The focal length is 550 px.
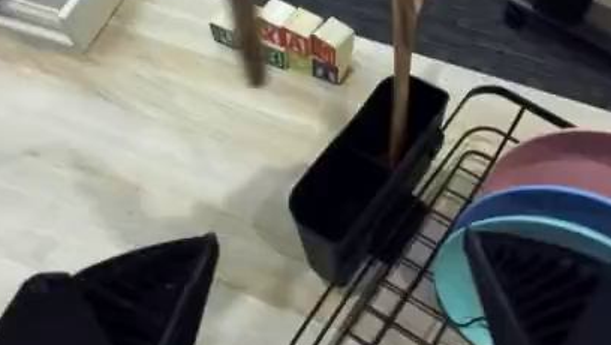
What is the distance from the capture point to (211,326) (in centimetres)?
46.6

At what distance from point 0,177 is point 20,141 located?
1.66 inches

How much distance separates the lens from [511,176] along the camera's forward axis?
435 millimetres

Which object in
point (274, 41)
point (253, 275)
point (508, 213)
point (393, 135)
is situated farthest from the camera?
point (274, 41)

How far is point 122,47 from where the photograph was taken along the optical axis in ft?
2.049

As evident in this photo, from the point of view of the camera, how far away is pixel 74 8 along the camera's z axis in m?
0.584

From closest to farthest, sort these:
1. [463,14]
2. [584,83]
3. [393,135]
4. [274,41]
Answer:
[393,135]
[274,41]
[584,83]
[463,14]

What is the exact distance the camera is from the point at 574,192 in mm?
343

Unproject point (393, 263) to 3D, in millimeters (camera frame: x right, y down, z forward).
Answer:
(74, 76, 454)

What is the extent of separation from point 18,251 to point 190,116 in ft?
0.667

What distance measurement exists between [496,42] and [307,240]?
161.2cm

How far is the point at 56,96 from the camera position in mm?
591

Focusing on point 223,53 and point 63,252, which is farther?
point 223,53

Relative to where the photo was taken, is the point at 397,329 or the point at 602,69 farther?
the point at 602,69

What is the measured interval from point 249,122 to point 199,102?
2.31 inches

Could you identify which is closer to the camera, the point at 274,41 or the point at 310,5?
the point at 274,41

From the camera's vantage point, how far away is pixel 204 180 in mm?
538

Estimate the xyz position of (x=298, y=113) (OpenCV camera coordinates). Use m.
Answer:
(-0.007, -0.061, 0.575)

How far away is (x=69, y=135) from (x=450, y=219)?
386 millimetres

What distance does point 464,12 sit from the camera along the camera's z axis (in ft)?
6.115

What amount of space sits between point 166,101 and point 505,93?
1.110ft

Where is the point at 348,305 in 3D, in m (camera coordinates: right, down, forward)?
(0.037, 0.116, 0.473)

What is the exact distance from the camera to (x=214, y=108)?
0.580 m
